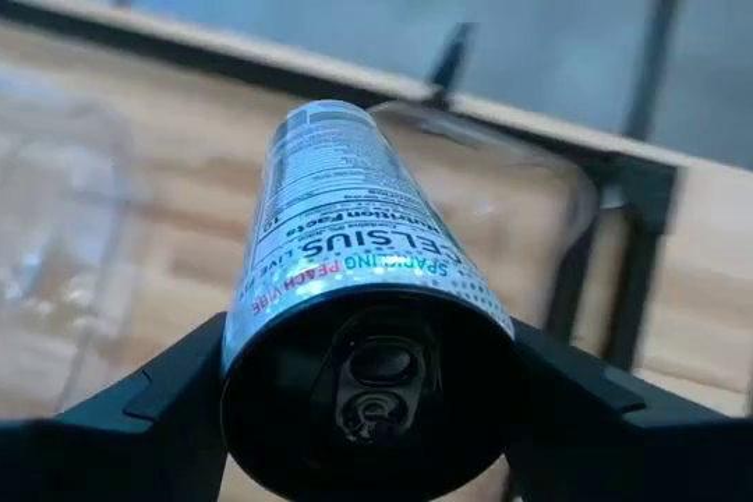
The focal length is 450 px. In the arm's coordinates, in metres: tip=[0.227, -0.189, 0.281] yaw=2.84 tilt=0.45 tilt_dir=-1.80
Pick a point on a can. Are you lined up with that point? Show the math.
Can: pixel (370, 368)
Where the gripper would land: (361, 327)
Error right in the image ~ 0.000 m
Error up in the image ~ -0.005 m
Image right, in the arm's axes = (cos(yaw), sin(yaw)) = (cos(2.84), sin(2.84)) = (-0.955, 0.297)
Image up, in the arm's axes = (-sin(yaw), cos(yaw)) = (-0.297, -0.955)
Move = error right * image right + error up * image up = 0.000 * (-0.955, 0.297) + (-0.005) * (-0.297, -0.955) = (0.001, 0.005) m
Goal = tip + move = (0.227, -0.189) + (0.001, 0.005) = (0.228, -0.184) m
Distance to move = sqrt(0.001**2 + 0.005**2) = 0.005 m
Lined up (within 0.02 m)? 0.005 < 0.02, so yes
